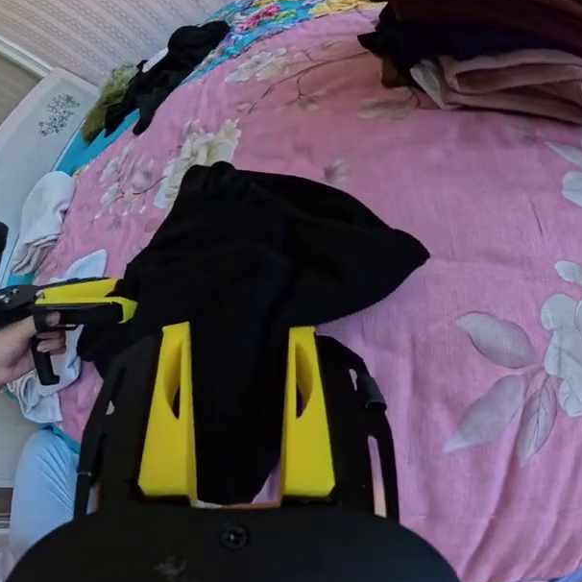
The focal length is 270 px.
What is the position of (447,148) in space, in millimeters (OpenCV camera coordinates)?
(176, -157, 256)

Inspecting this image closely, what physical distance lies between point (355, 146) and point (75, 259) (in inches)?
28.14

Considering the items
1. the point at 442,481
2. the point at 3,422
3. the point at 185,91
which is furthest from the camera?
the point at 3,422

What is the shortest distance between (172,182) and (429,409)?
1.744ft

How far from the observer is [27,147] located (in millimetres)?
1092

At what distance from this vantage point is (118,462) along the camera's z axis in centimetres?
4.9

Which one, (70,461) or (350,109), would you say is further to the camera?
(70,461)

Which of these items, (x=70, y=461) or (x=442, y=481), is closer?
(x=442, y=481)

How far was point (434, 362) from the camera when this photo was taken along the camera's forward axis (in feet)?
0.620

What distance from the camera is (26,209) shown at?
760mm

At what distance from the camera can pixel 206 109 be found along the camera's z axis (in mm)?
518

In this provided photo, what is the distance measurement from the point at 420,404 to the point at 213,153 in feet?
1.549

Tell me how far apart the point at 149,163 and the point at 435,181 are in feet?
2.015

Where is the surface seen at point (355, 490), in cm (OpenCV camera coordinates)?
(1.9, 4.8, 5.6)

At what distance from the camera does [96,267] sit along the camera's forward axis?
0.492 meters

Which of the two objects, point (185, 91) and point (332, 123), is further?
point (185, 91)

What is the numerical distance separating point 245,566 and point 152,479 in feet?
0.105

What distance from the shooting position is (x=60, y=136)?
130.9cm

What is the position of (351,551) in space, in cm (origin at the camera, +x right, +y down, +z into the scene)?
(1.5, 5.0, 3.7)

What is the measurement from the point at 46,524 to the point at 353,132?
36.37 inches

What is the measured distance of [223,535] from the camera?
1.47 inches

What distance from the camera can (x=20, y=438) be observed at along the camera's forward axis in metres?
1.046

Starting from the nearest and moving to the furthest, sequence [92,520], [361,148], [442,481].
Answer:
[92,520], [442,481], [361,148]
